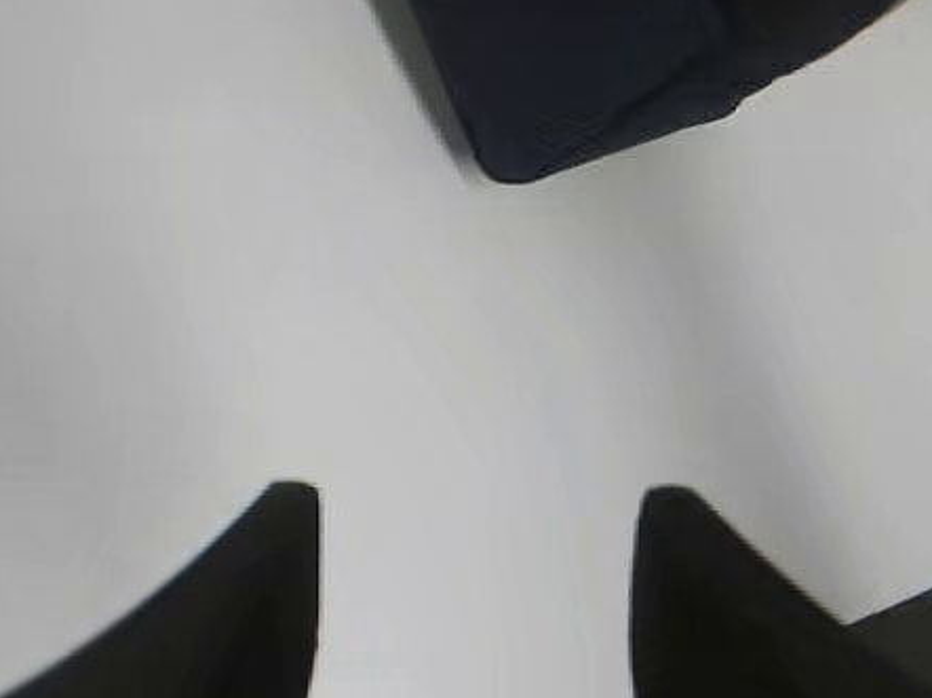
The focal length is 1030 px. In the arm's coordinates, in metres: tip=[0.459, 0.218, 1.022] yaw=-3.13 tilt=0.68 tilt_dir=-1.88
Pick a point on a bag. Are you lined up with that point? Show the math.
Bag: pixel (616, 9)
Spot straight below the gripper: (287, 597)
Offset right in the image ≈ 0.092 m
Offset up in the image ≈ 0.194 m
Image right, in the arm's axes = (cos(yaw), sin(yaw)) = (cos(-3.13), sin(-3.13)) = (-1.000, -0.012)
Image up, in the arm's axes = (-sin(yaw), cos(yaw)) = (0.012, -1.000)
Move = offset right · image right + offset up · image up = 0.092 · (-1.000, -0.012) + 0.194 · (0.012, -1.000) = (-0.090, -0.195) m
Target = tip + move = (0.459, 0.218) + (-0.090, -0.195) = (0.369, 0.023) m
Length of the move = √((-0.090)² + (-0.195)²) = 0.215 m
Lined up (within 0.02 m)? 0.215 ≥ 0.02, so no
